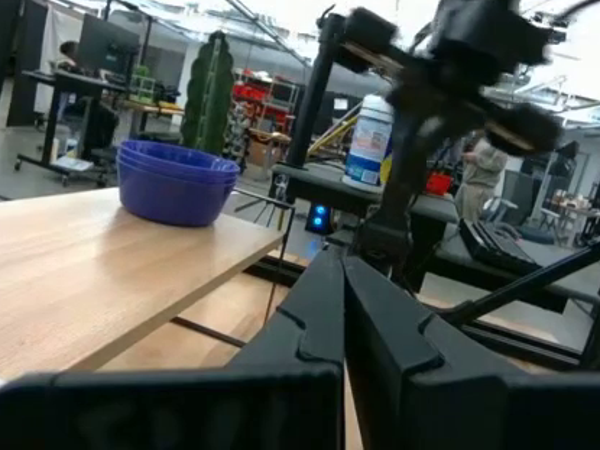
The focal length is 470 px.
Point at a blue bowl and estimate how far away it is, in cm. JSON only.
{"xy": [172, 201], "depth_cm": 43.4}
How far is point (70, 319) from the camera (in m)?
0.25
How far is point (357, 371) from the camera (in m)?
0.08
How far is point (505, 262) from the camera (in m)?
0.93
